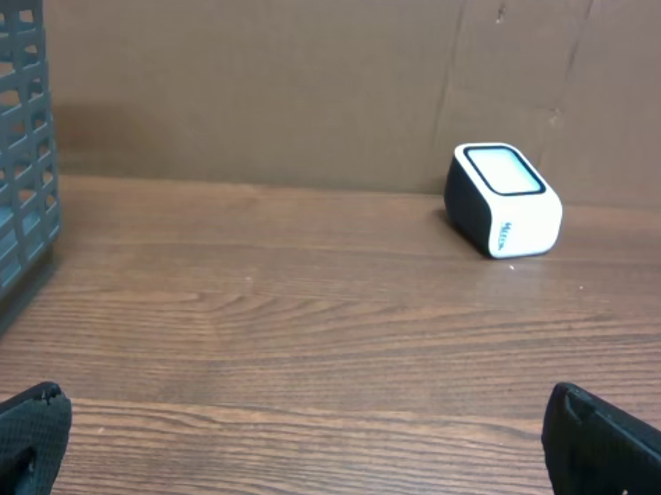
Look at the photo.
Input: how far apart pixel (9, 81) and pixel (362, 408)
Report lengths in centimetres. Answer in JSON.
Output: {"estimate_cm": 32.0}
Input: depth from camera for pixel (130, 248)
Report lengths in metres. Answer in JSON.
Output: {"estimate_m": 0.448}
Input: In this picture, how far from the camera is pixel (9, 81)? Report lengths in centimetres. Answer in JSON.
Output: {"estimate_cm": 28.3}
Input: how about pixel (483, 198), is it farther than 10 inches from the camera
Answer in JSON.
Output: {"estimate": true}
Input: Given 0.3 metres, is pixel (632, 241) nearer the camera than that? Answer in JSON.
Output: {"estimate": false}
